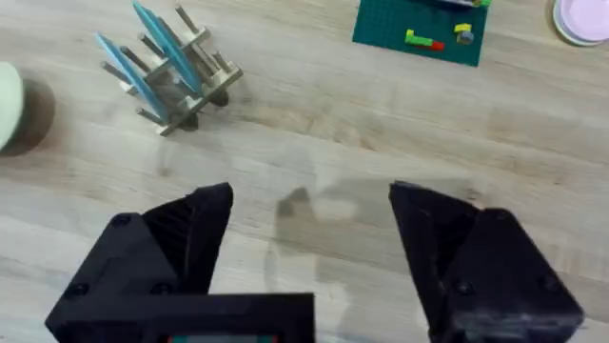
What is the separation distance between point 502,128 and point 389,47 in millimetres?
173

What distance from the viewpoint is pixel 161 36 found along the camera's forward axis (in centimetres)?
32.5

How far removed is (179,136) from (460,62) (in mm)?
365

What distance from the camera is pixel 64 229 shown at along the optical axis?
426 millimetres

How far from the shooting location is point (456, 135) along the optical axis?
431mm

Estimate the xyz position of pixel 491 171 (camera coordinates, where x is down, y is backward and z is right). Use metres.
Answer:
(0.006, -0.426, 0.224)

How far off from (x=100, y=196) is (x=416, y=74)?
1.384 ft

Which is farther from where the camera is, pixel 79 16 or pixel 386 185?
pixel 79 16

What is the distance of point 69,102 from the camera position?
17.40 inches

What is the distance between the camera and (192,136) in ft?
1.428

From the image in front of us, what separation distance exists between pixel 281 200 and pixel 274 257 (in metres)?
0.069

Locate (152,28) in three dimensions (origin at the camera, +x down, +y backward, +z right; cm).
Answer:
(-13.0, -32.7, -14.7)

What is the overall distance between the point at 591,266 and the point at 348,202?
0.975 ft

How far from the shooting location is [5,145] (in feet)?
1.422

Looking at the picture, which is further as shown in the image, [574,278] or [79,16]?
[79,16]

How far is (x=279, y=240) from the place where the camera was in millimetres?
421

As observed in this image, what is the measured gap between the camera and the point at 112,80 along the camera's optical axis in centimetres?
44.4

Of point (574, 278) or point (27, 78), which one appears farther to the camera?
point (27, 78)

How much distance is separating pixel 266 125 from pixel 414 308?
0.283 metres

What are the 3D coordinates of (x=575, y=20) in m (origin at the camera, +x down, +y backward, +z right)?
(-0.180, -0.427, 0.327)

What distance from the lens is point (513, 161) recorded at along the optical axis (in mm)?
427
